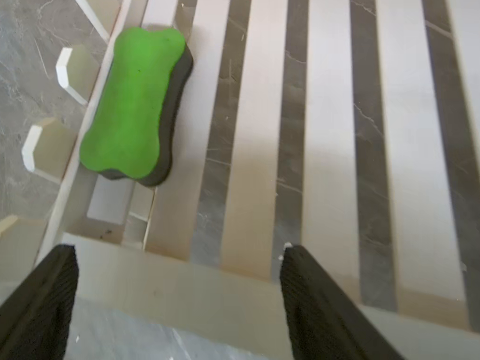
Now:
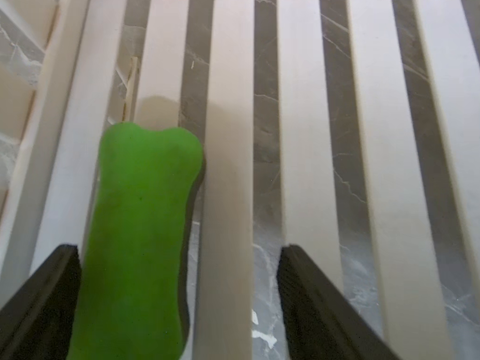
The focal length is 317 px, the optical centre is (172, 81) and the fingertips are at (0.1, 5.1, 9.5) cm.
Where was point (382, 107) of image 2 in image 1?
[397, 13]
